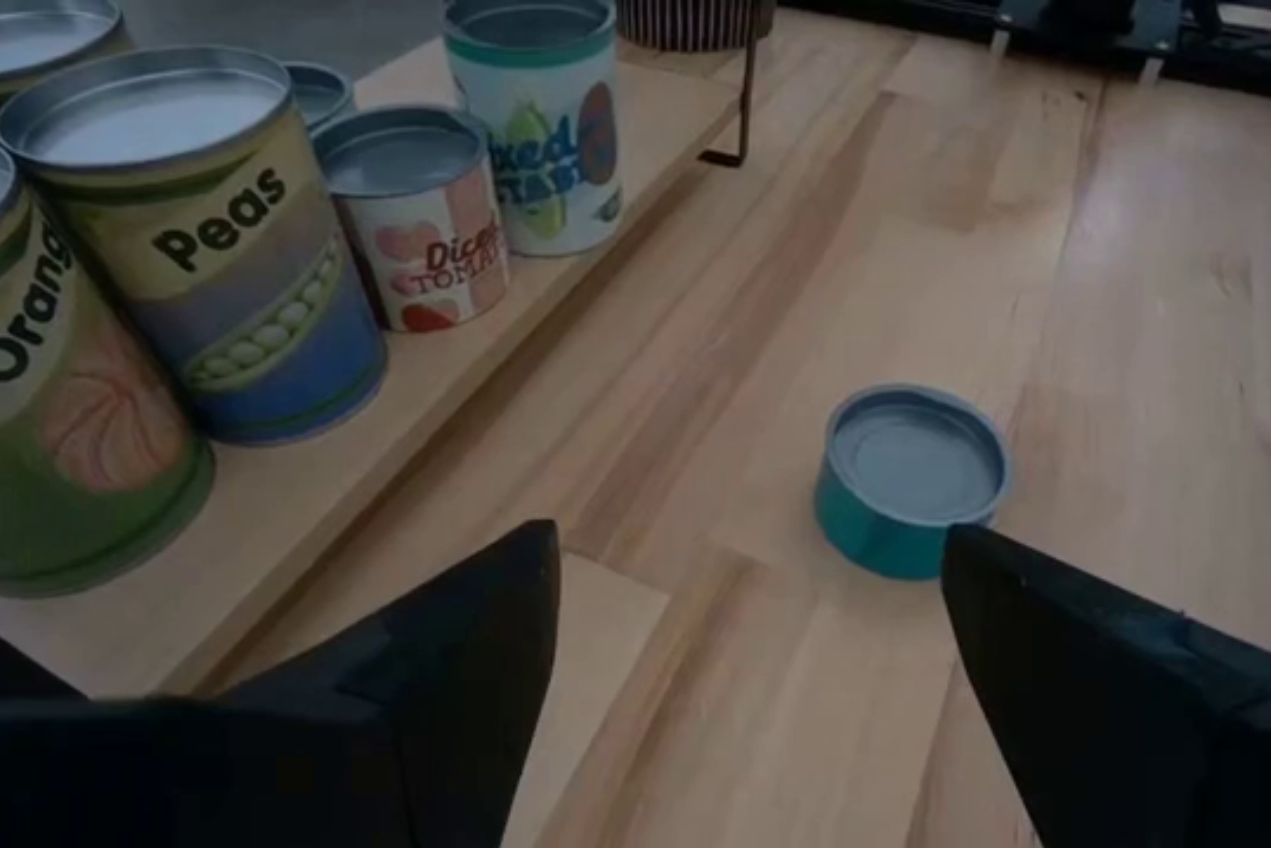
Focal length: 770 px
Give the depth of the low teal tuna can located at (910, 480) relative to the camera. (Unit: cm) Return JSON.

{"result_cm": 27.5}

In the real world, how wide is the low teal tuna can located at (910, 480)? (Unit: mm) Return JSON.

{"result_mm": 61}

